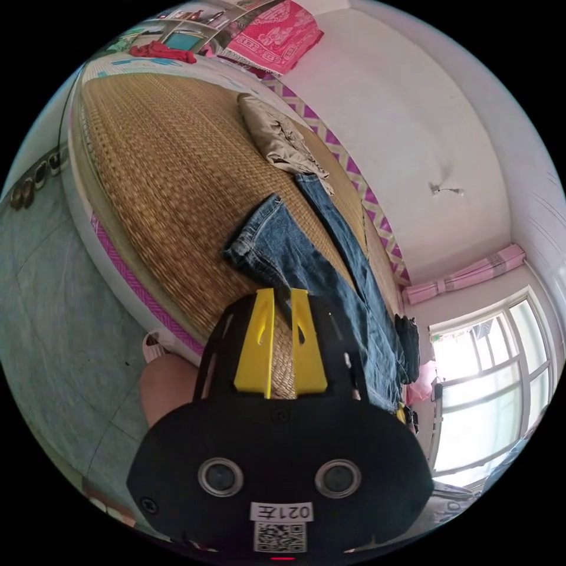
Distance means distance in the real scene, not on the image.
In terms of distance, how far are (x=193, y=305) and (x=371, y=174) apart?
227.3 cm

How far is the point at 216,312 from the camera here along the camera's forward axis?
152mm

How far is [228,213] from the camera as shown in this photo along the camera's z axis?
0.651ft

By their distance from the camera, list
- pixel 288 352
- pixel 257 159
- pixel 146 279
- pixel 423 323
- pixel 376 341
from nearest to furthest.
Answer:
1. pixel 146 279
2. pixel 288 352
3. pixel 257 159
4. pixel 376 341
5. pixel 423 323

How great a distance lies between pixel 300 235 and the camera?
302 mm

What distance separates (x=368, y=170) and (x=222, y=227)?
7.133 ft

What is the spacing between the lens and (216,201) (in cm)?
18.8

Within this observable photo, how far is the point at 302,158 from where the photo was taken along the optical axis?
1.225 ft

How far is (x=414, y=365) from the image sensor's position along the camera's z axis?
86.3cm

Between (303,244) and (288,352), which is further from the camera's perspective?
(303,244)

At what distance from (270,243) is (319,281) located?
0.129 m

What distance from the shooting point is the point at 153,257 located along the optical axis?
118mm

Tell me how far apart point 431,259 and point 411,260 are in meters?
0.329

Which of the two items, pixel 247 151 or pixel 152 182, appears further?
pixel 247 151

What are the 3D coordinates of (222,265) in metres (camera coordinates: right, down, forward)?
(-0.068, -0.026, 0.172)

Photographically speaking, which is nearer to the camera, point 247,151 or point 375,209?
point 247,151

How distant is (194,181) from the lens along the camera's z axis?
0.170 metres

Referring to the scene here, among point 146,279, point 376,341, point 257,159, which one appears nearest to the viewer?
point 146,279

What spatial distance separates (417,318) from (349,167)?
2178 millimetres

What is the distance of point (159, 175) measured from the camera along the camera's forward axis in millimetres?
132

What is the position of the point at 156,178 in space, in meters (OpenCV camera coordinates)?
(-0.146, -0.125, 0.129)

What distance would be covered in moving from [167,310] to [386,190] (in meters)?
2.349

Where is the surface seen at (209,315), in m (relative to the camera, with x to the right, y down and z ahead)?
(-0.071, 0.025, 0.146)
